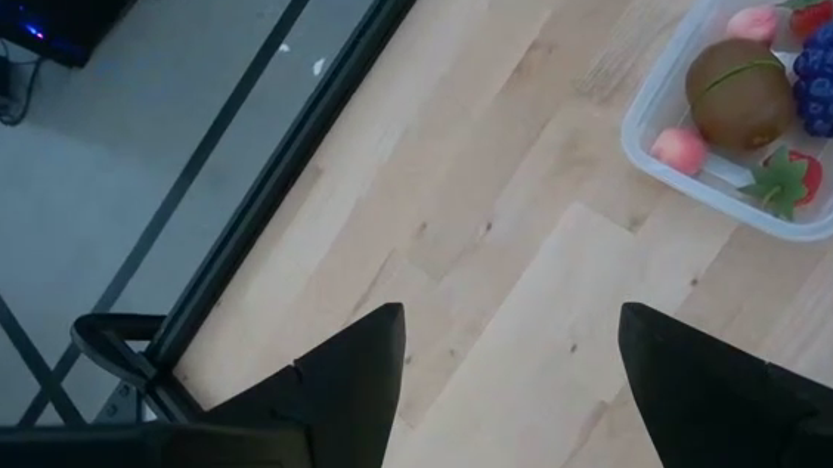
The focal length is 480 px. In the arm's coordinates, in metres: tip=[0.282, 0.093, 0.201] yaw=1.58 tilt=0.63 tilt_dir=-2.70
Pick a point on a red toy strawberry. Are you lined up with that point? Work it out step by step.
Red toy strawberry: pixel (814, 5)
Going straight down, the gripper lands at: (584, 341)
Gap right in the picture ≈ 0.143 m
Gap up in the picture ≈ 0.189 m
Picture right, in the arm's axes = (cos(yaw), sin(yaw)) = (cos(1.58), sin(1.58)) = (-0.009, 1.000)
Picture up, in the arm's axes = (-sin(yaw), cos(yaw)) = (-1.000, -0.009)
Move = gap right * picture right + gap up * picture up = 0.143 * (-0.009, 1.000) + 0.189 * (-1.000, -0.009) = (-0.190, 0.141) m
New position = tip + move = (0.282, 0.093) + (-0.190, 0.141) = (0.092, 0.234) m
Length of the move = sqrt((-0.190)^2 + 0.141^2) = 0.237 m
Lined up (within 0.02 m)? 0.237 >= 0.02, so no
